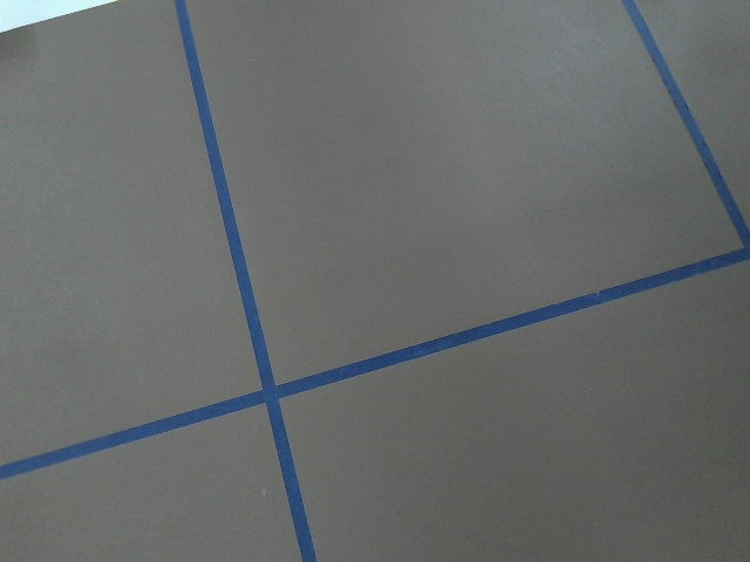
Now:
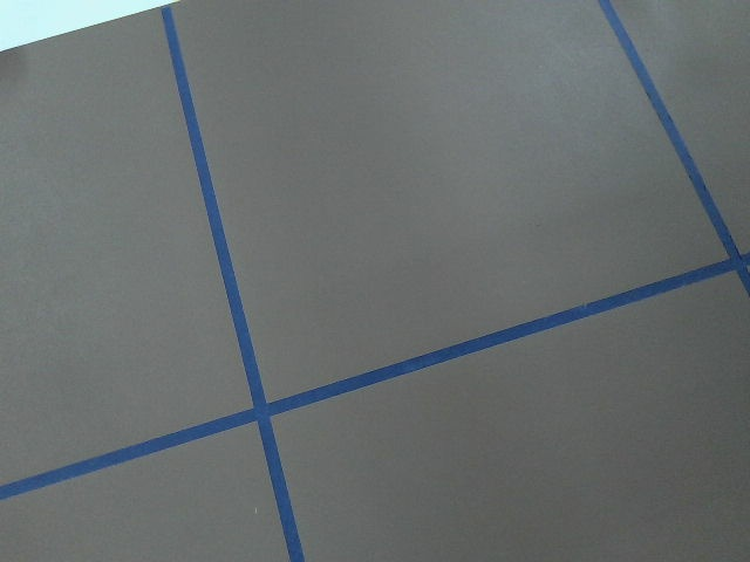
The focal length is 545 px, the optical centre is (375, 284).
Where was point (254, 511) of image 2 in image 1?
[262, 493]
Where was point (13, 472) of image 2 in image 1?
[20, 451]
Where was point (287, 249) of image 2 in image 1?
[298, 232]
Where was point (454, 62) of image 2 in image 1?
[468, 46]
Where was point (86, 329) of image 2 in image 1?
[94, 309]
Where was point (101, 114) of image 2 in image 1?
[111, 94]
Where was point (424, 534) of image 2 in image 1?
[433, 519]
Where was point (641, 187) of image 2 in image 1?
[656, 175]
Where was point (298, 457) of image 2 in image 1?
[306, 440]
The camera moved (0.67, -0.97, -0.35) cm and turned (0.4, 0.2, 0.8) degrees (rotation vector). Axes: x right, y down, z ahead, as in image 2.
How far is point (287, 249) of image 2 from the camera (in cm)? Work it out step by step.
Match in image 1: (298, 232)
Lens distortion: small
Without the rotation = (298, 232) rotated by (-0.4, -0.2, -0.8) degrees = (295, 237)
Disparity in y = 237 - 249 = -12 px
Pixels from centre = 237 - 284 = -47 px
Depth = (focal length × move down - pixels from centre × move ahead) / disparity = (545 × (-0.97) - (-47) × (-0.35)) / (-12) = (-528.65 - 16.45) / (-12) = -545.1 / (-12) = 45.4 cm
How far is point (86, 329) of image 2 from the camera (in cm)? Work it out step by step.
Match in image 1: (94, 309)
Lens distortion: small
Without the rotation = (94, 309) rotated by (-0.4, -0.2, -0.8) degrees = (92, 317)
Disparity in y = 317 - 329 = -12 px
Pixels from centre = 317 - 284 = 33 px
Depth = (focal length × move down - pixels from centre × move ahead) / disparity = (545 × (-0.97) - 33 × (-0.35)) / (-12) = (-528.65 - (-11.55)) / (-12) = -517.1 / (-12) = 43.1 cm
